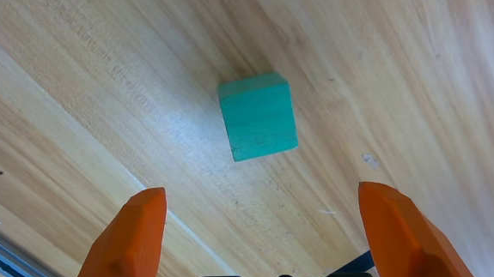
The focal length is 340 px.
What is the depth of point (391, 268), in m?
0.114
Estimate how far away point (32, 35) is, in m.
0.201
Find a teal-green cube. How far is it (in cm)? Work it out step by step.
Location: (258, 117)
Endpoints: (224, 124), (292, 108)
Apparent size = sqrt((292 - 224)^2 + (124 - 108)^2) = 70 px
Physical size ≈ 4.0 cm
Depth = focal length * physical size / apparent size = 340 * 4.0 / 70 = 19.4 cm
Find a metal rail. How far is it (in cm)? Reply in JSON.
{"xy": [20, 263], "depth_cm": 26.0}
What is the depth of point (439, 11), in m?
0.214
